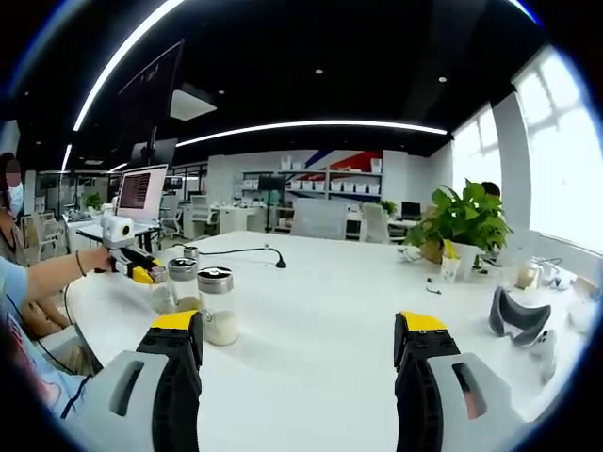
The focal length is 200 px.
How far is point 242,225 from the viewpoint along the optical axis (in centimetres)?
373.8

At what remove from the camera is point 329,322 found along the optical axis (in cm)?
35.7

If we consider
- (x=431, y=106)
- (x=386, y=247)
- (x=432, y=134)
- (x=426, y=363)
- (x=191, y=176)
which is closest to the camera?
(x=426, y=363)

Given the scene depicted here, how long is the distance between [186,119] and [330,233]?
11.488 feet

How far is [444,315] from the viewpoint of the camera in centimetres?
33.3

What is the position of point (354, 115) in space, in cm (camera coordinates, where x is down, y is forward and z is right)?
(-216.5, 337.2, 108.0)

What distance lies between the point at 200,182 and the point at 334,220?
4950mm

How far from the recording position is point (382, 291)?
498 millimetres

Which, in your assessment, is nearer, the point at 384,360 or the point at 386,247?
the point at 384,360

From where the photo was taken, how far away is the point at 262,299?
438 millimetres

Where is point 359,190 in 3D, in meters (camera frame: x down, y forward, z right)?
(-0.901, 4.935, 1.545)

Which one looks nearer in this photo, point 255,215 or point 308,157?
point 255,215

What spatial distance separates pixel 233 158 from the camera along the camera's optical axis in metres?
5.362

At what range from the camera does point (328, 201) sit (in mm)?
1612

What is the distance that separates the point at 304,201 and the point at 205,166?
4872 mm

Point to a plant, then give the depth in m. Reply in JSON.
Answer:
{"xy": [466, 221], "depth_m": 0.506}

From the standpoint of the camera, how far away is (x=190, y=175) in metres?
5.168

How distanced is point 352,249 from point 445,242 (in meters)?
0.514
